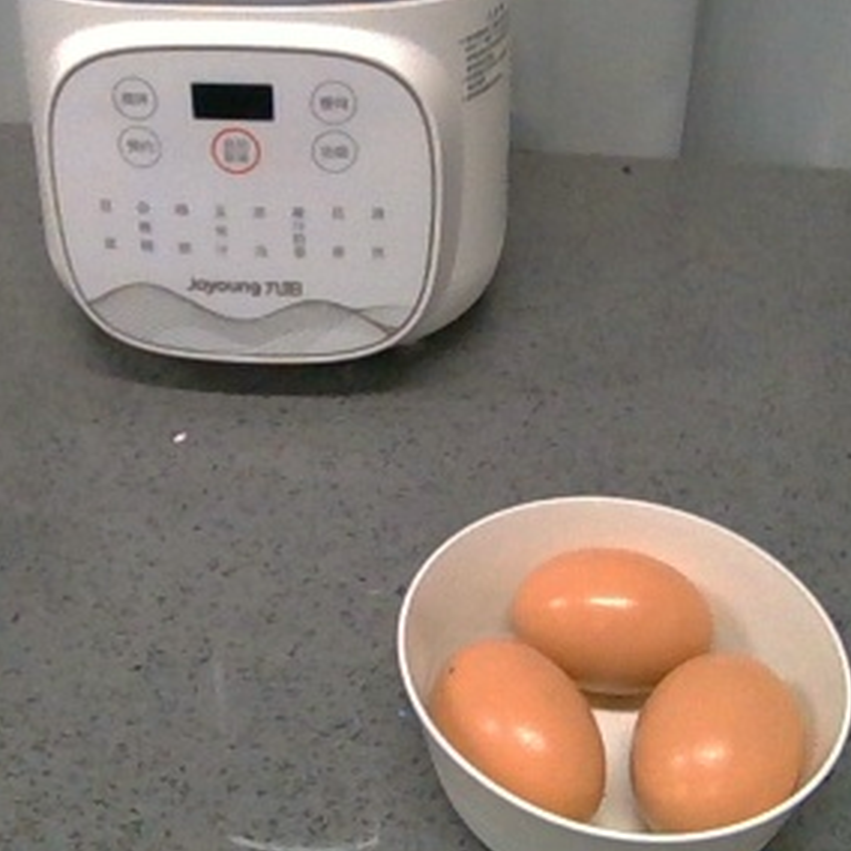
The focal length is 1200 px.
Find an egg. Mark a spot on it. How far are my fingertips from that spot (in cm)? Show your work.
Where the fingertips would meet: pixel (446, 568), depth ~ 10.0 cm
Egg: pixel (507, 705), depth ~ 31.0 cm
Forward = object depth - fingertip depth = 31.0 - 10.0 = 21.0 cm
Right of the fingertips ~ 3.2 cm
Down from the fingertips ~ 8.3 cm
Distance = sqrt(forward**2 + right**2 + down**2) = sqrt(21.0**2 + 3.2**2 + 8.3**2) = 22.8 cm
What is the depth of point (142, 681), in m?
0.37
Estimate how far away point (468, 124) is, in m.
0.46
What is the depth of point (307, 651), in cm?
37.9
